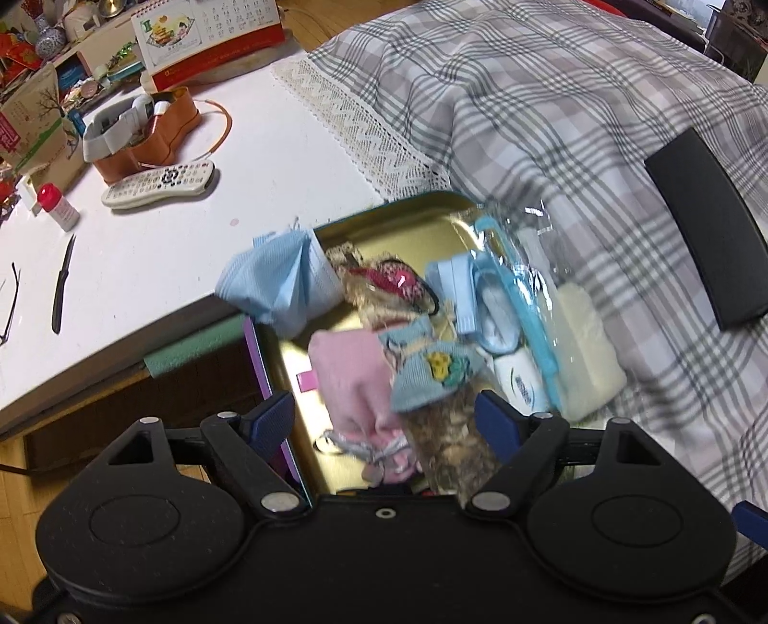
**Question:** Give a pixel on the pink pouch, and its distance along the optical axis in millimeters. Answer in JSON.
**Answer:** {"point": [358, 389], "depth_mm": 206}

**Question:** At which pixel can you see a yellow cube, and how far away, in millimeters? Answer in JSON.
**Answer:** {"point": null, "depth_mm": null}

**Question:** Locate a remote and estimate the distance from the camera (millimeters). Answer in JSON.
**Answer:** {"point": [159, 185], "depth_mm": 342}

